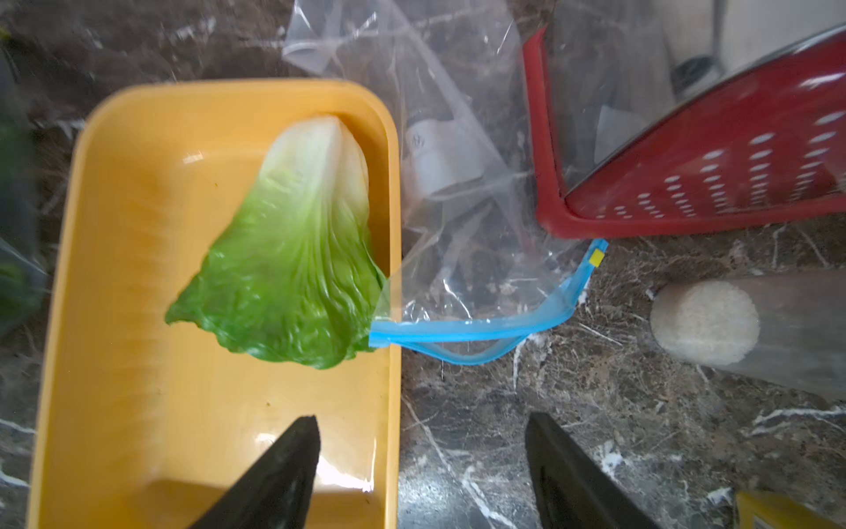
Q1. wrist view, how much up or down to line the jaws with the red basket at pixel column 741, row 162? (in mm) Roughly is fine. Count up as positive.
A1. 64

Q2. How far do I shift left or right to line up with the yellow tray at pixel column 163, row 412? (in mm) Roughly is fine. Use signs: + is right.
A2. -234

Q3. My fingers vs the red basket: how far apart, left to right? (in mm) Roughly is fine. Count right as positive.
A3. 154

